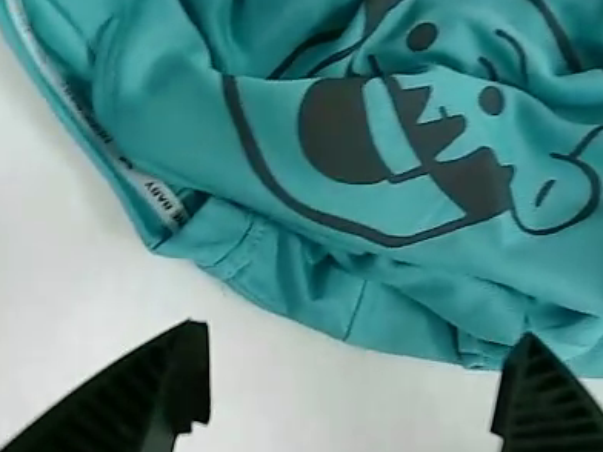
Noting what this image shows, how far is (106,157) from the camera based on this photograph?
0.772 feet

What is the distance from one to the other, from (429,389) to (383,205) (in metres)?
0.069

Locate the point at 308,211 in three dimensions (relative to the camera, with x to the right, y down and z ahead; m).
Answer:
(0.002, -0.004, 0.213)

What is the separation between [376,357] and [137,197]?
99mm

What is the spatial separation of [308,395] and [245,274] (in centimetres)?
4.9

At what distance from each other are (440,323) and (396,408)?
0.118 ft

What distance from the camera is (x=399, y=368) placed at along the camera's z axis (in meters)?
0.240

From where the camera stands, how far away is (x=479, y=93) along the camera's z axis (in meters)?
0.219

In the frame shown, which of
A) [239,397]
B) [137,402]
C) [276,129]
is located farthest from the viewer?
[239,397]

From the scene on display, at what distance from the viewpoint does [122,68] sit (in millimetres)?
222

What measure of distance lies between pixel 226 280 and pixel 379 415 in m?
0.070

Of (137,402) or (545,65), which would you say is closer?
(137,402)

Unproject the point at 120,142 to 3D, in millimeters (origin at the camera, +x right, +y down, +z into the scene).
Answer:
(-59, -27, 223)

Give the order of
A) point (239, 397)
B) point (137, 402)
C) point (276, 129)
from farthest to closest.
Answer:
point (239, 397) → point (276, 129) → point (137, 402)

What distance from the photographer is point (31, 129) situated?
0.256 metres

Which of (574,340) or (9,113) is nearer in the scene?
(574,340)

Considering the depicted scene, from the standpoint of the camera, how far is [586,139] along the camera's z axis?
21.2cm

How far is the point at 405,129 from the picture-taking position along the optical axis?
0.210 metres

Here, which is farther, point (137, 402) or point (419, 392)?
point (419, 392)

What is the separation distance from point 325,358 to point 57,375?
0.100 m

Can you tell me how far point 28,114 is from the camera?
0.256 meters

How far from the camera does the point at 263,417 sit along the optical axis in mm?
244

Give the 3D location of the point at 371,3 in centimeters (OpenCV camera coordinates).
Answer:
(2.2, -7.0, 22.5)
